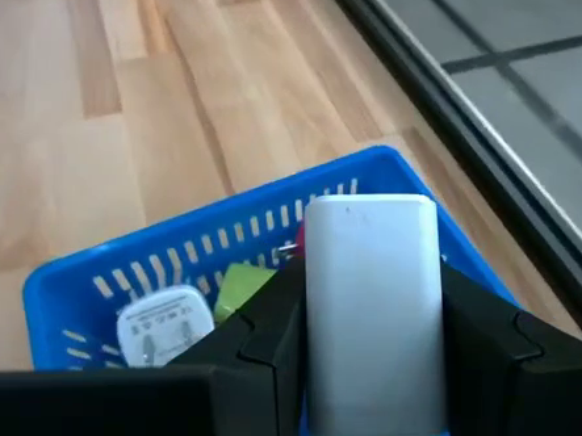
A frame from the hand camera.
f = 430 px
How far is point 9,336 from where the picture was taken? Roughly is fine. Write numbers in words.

two hundred five millimetres

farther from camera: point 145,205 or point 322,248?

point 145,205

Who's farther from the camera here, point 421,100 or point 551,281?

point 421,100

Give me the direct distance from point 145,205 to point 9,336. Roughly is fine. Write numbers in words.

eighty-five millimetres

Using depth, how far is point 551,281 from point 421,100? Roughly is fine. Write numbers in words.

one hundred forty-one millimetres

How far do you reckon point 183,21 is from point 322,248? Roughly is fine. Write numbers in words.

three hundred seventeen millimetres

